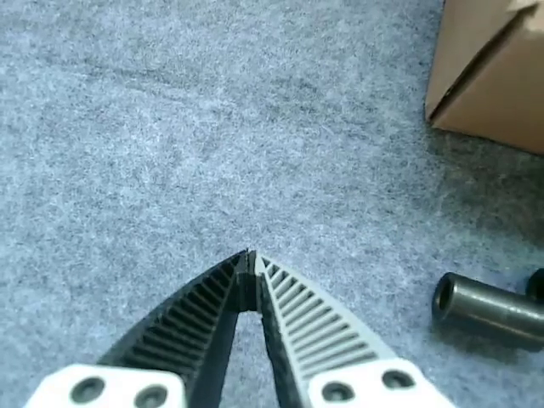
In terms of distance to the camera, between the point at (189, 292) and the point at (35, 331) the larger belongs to the point at (35, 331).
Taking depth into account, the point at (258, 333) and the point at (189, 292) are 0.045 m apart.
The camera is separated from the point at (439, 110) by 0.146 m.
